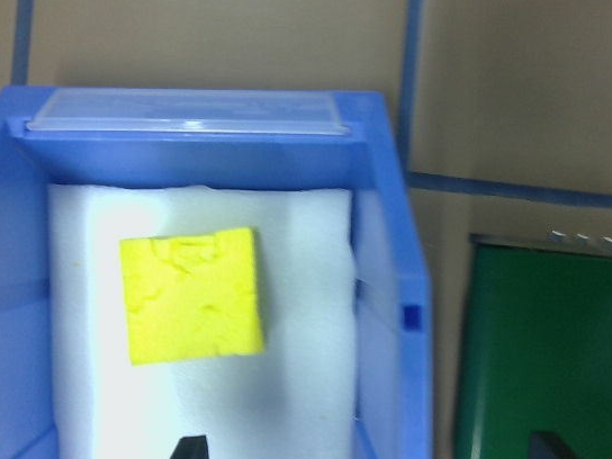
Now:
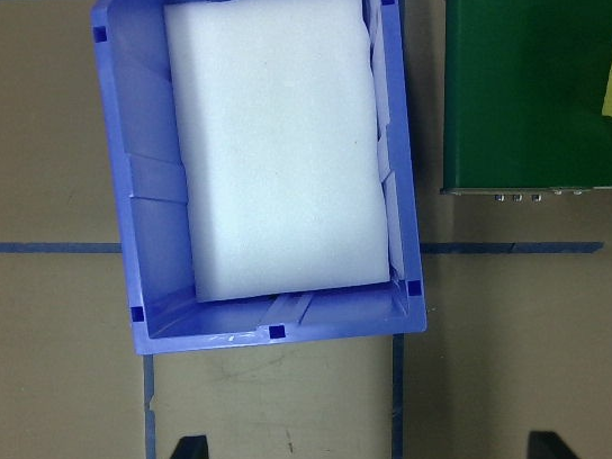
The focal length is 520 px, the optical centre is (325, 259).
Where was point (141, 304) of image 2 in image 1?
out of view
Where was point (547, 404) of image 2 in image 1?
out of view
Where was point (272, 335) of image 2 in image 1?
out of view
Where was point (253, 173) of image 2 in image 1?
[165, 449]
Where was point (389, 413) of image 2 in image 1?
out of view
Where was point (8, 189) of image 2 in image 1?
out of view
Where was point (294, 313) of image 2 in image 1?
out of view
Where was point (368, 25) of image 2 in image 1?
[356, 249]
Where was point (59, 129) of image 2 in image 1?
out of view
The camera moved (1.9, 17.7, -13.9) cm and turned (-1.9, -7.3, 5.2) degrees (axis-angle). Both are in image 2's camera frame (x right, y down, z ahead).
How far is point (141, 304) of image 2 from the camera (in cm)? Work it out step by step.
Match in image 1: out of view, so can't triangulate
Estimated depth ≈ 35.2 cm
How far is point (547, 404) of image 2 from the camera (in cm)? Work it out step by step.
Match in image 1: out of view, so can't triangulate
Estimated depth ≈ 48.3 cm
